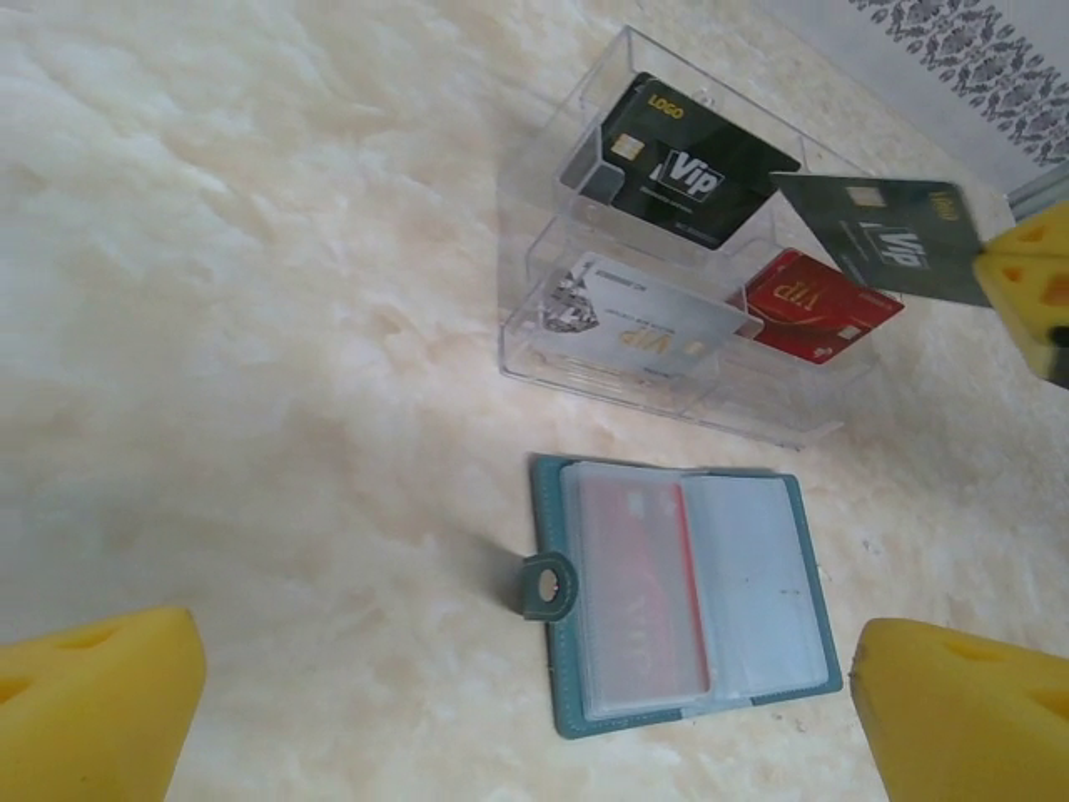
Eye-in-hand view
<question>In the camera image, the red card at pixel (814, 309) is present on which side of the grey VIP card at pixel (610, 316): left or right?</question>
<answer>Right.</answer>
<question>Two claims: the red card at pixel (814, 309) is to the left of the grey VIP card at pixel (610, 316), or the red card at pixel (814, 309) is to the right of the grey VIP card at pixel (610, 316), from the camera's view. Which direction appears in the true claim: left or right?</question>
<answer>Right.</answer>
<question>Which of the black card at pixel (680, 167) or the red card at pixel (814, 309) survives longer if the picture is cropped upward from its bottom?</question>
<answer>The black card.</answer>
